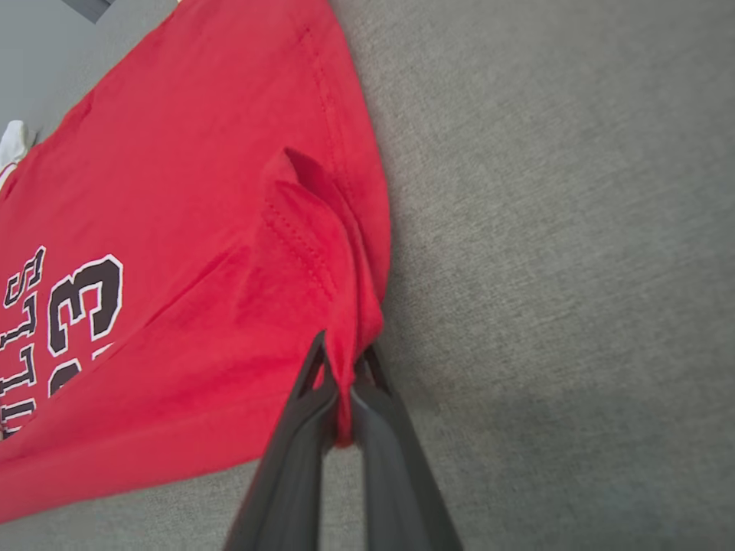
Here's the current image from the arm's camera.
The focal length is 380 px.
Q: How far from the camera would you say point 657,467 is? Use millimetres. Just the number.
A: 85
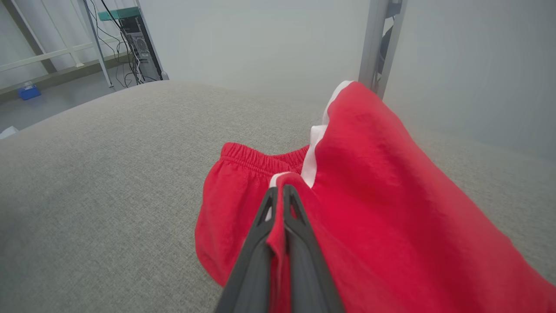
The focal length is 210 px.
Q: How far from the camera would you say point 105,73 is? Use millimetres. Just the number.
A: 1521
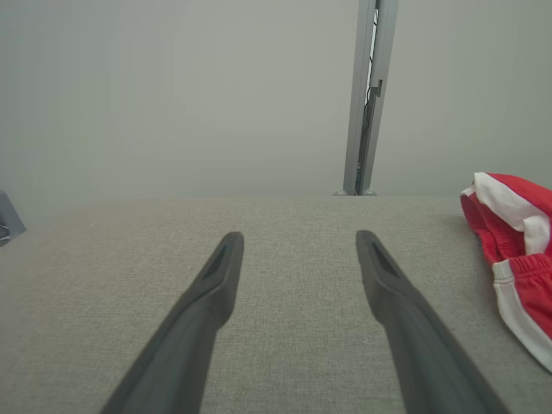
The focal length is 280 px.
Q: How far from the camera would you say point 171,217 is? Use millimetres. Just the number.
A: 373
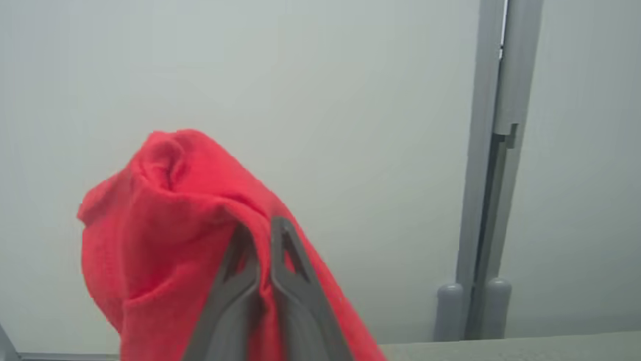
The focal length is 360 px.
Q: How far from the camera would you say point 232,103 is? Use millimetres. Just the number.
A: 483
